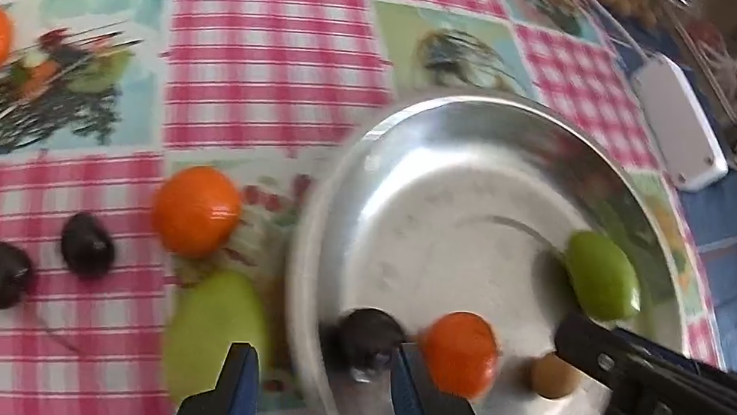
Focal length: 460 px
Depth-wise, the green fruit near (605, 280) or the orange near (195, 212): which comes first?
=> the orange
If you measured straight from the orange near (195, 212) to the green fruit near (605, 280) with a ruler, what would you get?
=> 20.2 centimeters
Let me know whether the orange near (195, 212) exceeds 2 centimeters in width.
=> yes
